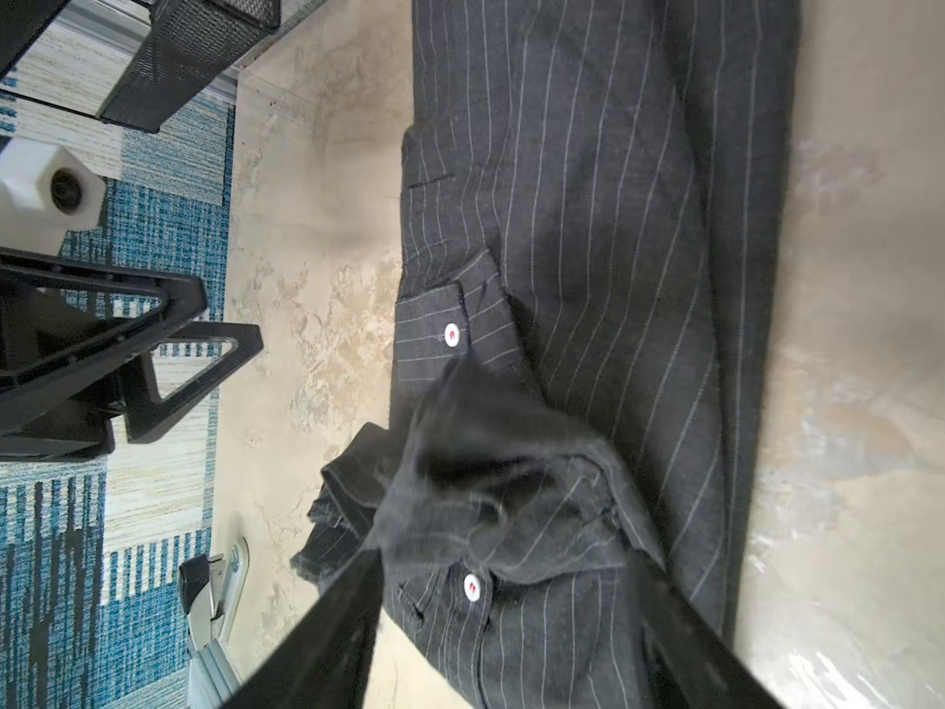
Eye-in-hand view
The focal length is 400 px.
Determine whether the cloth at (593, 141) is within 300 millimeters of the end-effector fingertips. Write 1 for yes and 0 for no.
1
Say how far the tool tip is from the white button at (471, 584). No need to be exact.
My estimate: 12 centimeters.
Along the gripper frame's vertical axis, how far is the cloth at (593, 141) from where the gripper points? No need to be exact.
Shift 9 centimeters up.
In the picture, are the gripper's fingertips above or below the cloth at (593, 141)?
In the picture, the gripper's fingertips are below the cloth at (593, 141).
